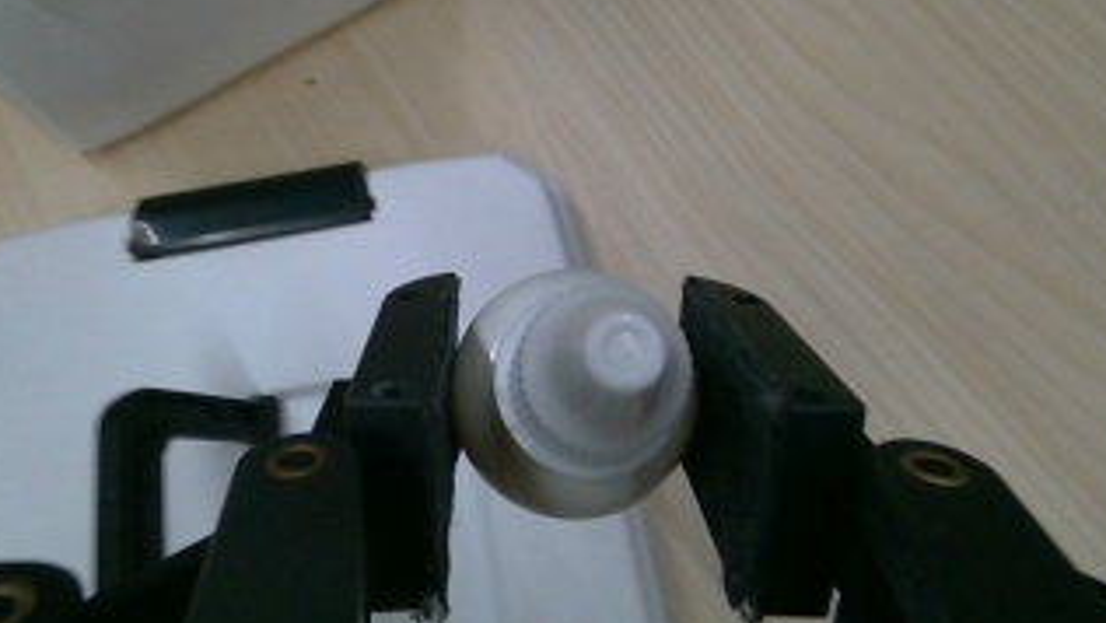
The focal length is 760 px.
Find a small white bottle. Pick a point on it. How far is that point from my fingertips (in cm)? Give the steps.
Where the fingertips would meet: pixel (552, 338), depth: about 11.2 cm
Small white bottle: pixel (572, 376), depth: about 8.2 cm
Ahead = object depth - fingertip depth = 8.2 - 11.2 = -3.0 cm
Right of the fingertips: about 0.0 cm
Down from the fingertips: about 0.2 cm
Distance = sqrt(ahead^2 + right^2 + down^2) = sqrt((-3.0)^2 + 0.0^2 + 0.2^2) = 3.0 cm
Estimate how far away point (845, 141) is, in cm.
25.5
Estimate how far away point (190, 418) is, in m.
0.174
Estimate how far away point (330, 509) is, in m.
0.064
